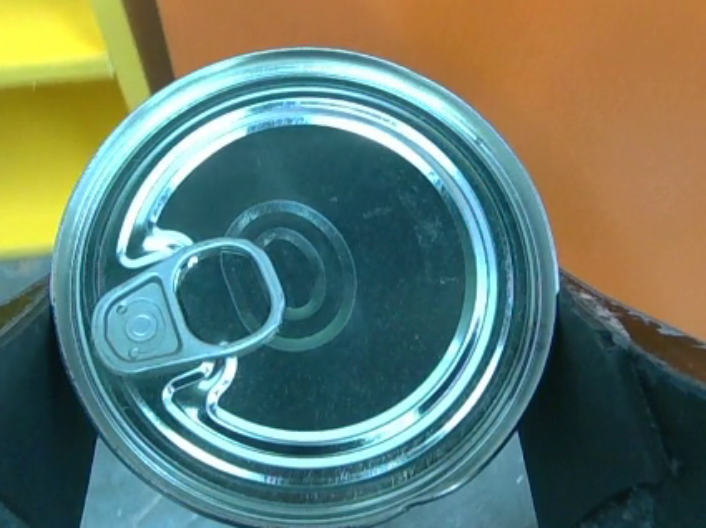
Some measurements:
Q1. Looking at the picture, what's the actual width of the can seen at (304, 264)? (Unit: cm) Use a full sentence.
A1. From the image, the width of the can seen at (304, 264) is estimated at 8.1 cm.

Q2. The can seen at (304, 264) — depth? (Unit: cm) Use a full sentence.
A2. The can seen at (304, 264) has a depth from the camera of 10.8 cm.

